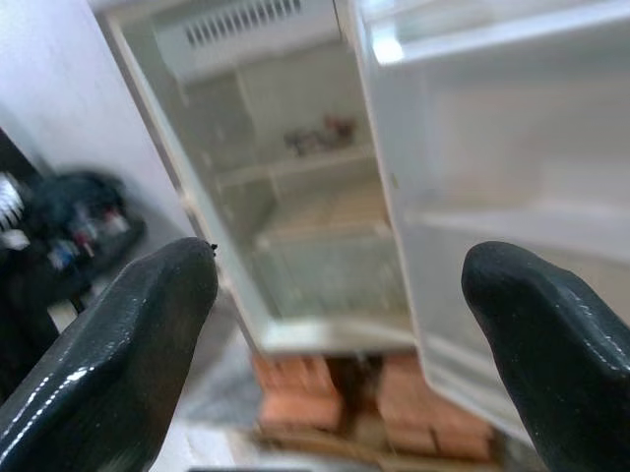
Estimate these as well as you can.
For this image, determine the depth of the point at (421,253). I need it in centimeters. approx. 55.8cm
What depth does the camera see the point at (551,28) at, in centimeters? approx. 31.5cm
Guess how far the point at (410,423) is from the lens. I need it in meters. approx. 0.809m
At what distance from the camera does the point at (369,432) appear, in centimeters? approx. 94.8cm
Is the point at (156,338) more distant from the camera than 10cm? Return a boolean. false
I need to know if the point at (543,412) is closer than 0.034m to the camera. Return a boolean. false
